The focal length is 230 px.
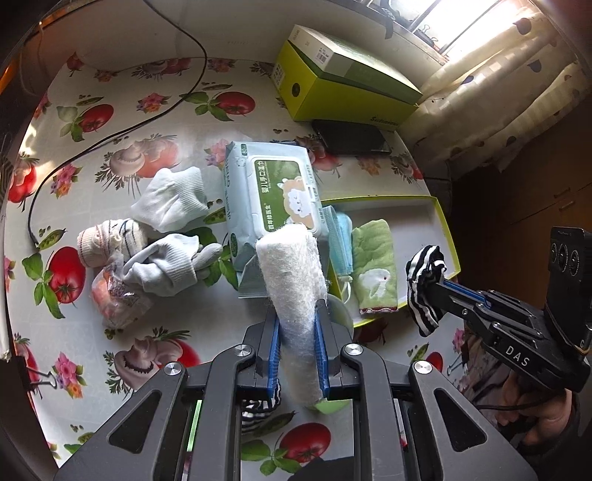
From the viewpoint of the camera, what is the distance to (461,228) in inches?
33.51

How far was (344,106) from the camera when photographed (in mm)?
334

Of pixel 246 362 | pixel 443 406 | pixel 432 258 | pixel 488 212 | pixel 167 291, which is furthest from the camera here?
pixel 488 212

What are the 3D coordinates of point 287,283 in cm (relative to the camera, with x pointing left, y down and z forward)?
(0.3, 1.5, 9.6)

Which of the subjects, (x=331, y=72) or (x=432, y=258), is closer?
(x=432, y=258)

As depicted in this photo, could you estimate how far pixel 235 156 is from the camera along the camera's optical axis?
217mm

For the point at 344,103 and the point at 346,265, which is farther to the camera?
the point at 344,103

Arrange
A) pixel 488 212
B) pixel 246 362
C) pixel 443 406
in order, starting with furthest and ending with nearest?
1. pixel 488 212
2. pixel 246 362
3. pixel 443 406

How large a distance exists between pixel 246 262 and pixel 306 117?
27.8cm

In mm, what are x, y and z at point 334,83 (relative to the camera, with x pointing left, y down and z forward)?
(-61, -249, 274)

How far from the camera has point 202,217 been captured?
24.3 cm

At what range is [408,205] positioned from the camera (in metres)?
0.376

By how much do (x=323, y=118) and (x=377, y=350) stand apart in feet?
1.263

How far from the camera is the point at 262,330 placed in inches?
3.67

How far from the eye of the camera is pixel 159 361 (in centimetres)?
18.3

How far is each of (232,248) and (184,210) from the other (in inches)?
2.48

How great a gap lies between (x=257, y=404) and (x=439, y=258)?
0.214 metres

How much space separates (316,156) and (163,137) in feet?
0.756

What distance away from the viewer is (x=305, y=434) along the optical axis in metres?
0.209

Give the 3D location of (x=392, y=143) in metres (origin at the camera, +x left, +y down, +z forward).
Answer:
(-0.217, -0.233, 0.433)

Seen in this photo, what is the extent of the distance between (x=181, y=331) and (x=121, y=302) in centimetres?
6.9

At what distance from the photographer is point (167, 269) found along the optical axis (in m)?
0.170

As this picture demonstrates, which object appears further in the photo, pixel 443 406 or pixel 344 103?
pixel 344 103
